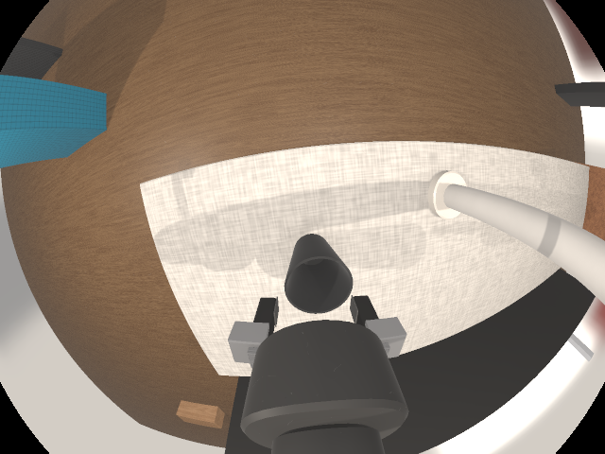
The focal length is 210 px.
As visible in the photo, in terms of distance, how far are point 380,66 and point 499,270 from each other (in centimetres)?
102.4

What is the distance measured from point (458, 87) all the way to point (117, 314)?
2.967 metres

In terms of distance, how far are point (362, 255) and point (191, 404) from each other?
269.2 centimetres

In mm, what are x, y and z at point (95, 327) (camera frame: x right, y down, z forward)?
(-2163, 1054, 1264)

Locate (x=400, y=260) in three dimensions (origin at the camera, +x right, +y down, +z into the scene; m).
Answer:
(0.184, 0.063, 0.365)

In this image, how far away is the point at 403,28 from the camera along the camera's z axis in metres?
0.715

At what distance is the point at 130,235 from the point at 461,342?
1.760 m

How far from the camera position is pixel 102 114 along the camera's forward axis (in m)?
0.732

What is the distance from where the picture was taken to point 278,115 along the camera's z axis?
0.872 metres

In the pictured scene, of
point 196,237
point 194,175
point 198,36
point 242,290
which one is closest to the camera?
point 194,175

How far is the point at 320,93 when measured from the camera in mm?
846

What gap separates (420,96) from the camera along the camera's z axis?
0.849 metres

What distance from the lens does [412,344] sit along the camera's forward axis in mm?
446

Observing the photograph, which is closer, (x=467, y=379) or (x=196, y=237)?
(x=196, y=237)

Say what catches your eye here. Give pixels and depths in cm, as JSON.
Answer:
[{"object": "cup", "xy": [317, 276], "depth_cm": 32.2}]

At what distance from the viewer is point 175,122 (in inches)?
33.18

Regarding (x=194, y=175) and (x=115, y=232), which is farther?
(x=115, y=232)

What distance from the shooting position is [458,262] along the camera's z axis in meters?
0.377
